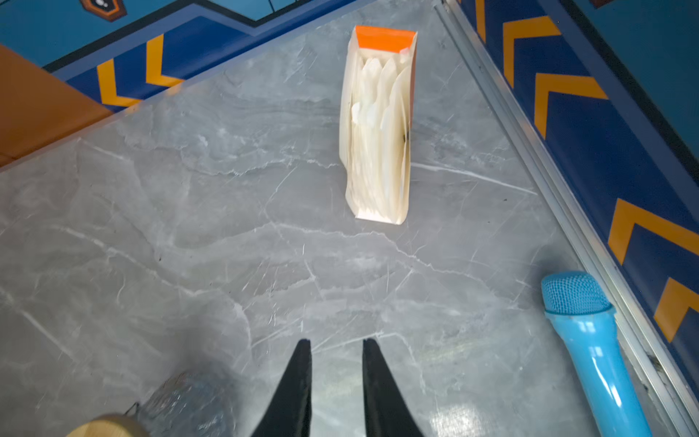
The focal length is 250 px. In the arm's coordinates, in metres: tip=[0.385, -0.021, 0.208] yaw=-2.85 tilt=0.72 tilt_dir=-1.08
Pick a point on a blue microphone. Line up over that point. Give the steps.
Blue microphone: pixel (590, 341)
Where the gripper would land: (367, 300)
Error right in the picture ~ 0.192 m
Error up in the picture ~ -0.025 m
Picture right, in the arm's axes = (cos(yaw), sin(yaw)) = (cos(-2.85), sin(-2.85)) = (-0.958, -0.287)
Picture up, in the arm's axes = (-sin(yaw), cos(yaw)) = (0.287, -0.958)
Move = error right * picture right + error up * picture up = 0.192 * (-0.958, -0.287) + (-0.025) * (0.287, -0.958) = (-0.191, -0.031) m
Goal = tip + move = (0.385, -0.021) + (-0.191, -0.031) = (0.194, -0.052) m
Length of the move = sqrt((-0.191)**2 + (-0.031)**2) = 0.193 m
Lined up already (within 0.02 m)? 0.193 >= 0.02, so no
